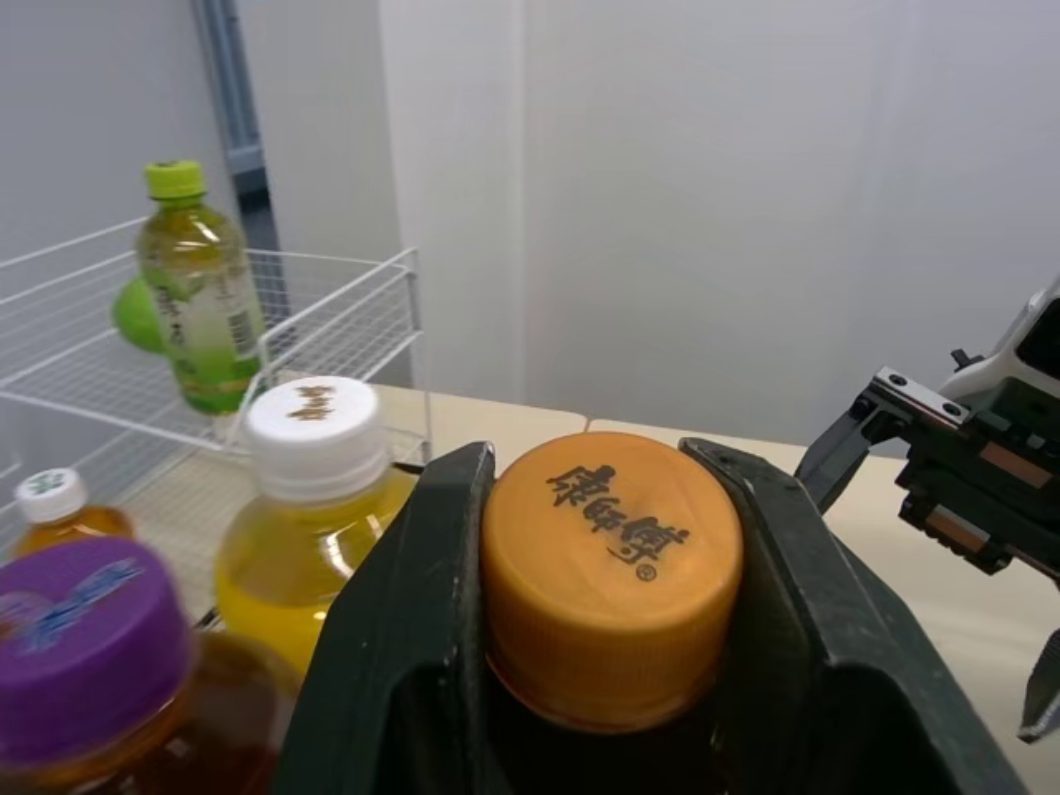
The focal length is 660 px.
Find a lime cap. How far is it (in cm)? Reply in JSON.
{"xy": [171, 178], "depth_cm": 36.4}
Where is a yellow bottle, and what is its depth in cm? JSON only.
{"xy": [333, 492], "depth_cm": 14.7}
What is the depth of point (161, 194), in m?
0.365
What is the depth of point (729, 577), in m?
0.069
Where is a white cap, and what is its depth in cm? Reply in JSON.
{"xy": [315, 429], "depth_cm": 14.4}
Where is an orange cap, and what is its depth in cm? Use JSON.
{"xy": [613, 545], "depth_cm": 7.1}
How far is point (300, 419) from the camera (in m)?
0.147
